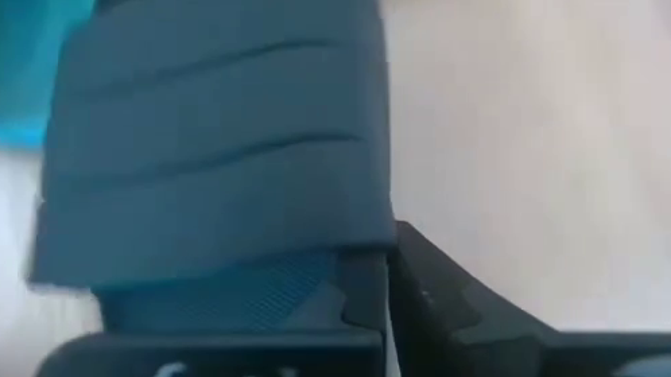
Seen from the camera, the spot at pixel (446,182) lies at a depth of 0.185 m.
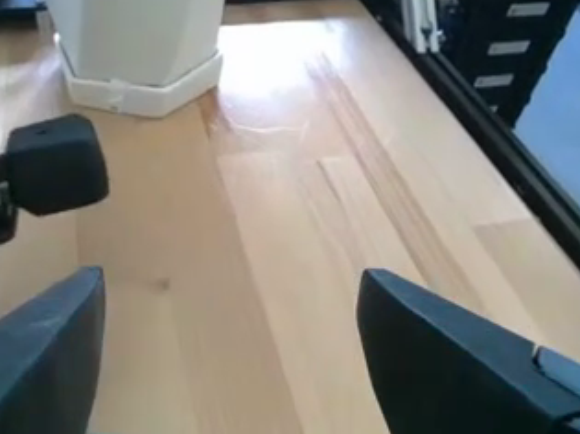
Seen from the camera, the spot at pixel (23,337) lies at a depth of 0.071 m.
